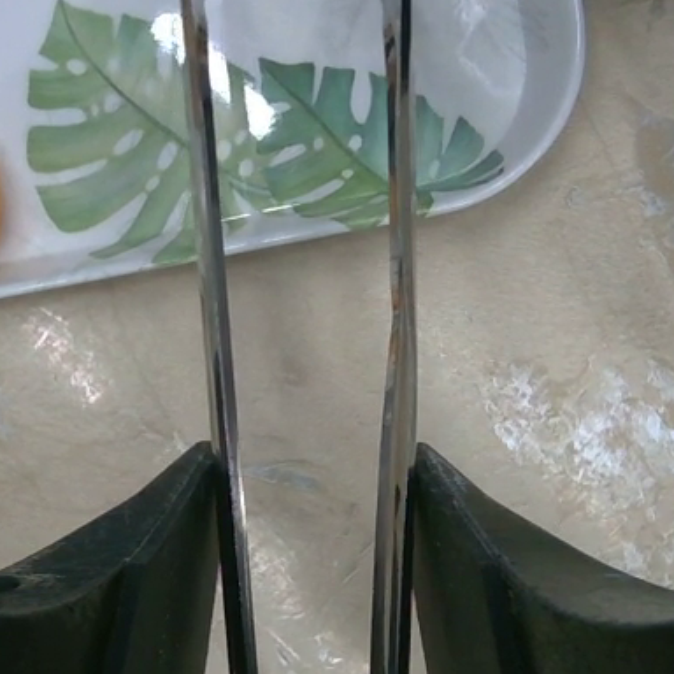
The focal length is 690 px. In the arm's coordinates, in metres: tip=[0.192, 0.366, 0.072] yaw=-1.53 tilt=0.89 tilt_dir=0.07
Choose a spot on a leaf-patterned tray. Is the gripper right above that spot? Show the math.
Leaf-patterned tray: at (44, 58)
Where the gripper would land: (323, 438)
Offset right in the picture ≈ -0.079 m
Offset up in the picture ≈ 0.109 m
Picture right, in the arm's axes = (cos(yaw), sin(yaw)) = (cos(-1.53), sin(-1.53)) = (0.041, -0.999)
Picture up, in the arm's axes = (-sin(yaw), cos(yaw)) = (0.999, 0.041)
Move = offset right × picture right + offset up × picture up = -0.079 × (0.041, -0.999) + 0.109 × (0.999, 0.041) = (0.106, 0.083) m
New position = tip + move = (0.192, 0.366) + (0.106, 0.083) = (0.298, 0.449) m
Distance to move = √(0.106² + 0.083²) = 0.135 m
Lined up (within 0.02 m)? 0.135 ≥ 0.02, so no
